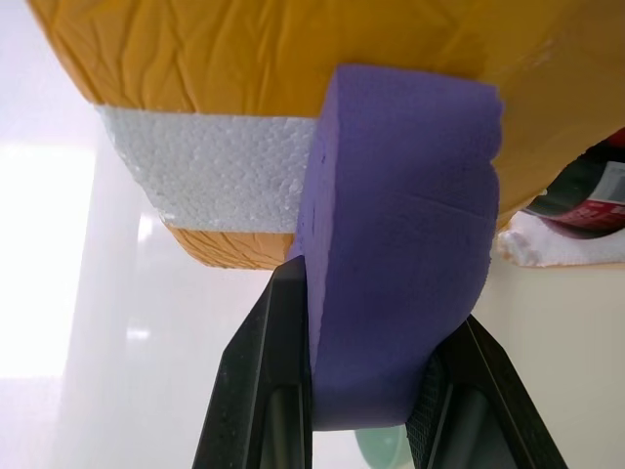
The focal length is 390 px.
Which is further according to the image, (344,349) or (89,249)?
(89,249)

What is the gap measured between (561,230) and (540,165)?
0.126m

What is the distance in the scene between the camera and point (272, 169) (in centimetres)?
8.1

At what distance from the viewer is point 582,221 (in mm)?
167

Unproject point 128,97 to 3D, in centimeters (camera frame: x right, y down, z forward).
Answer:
(-3.2, -2.4, 6.6)

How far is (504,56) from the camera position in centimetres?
5.8

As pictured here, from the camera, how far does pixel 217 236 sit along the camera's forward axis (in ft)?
0.357

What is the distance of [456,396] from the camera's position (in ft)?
0.202

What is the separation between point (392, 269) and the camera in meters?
0.057

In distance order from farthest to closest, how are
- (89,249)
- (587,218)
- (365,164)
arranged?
(89,249) → (587,218) → (365,164)

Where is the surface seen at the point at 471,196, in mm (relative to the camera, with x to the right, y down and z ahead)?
(24, -6, 57)

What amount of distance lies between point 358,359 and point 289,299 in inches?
0.70

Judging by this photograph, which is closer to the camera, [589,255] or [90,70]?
[90,70]

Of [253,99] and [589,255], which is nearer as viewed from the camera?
[253,99]

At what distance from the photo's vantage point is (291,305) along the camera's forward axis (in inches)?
2.79

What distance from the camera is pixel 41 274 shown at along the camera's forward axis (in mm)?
502

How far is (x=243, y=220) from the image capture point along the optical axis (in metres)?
0.100

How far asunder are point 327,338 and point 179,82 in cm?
4.8

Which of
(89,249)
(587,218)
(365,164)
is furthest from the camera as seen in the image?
(89,249)

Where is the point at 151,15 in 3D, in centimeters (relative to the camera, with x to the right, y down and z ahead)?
(-2.3, -3.2, 5.5)

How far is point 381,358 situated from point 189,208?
0.059m

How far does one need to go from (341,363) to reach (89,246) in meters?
0.532
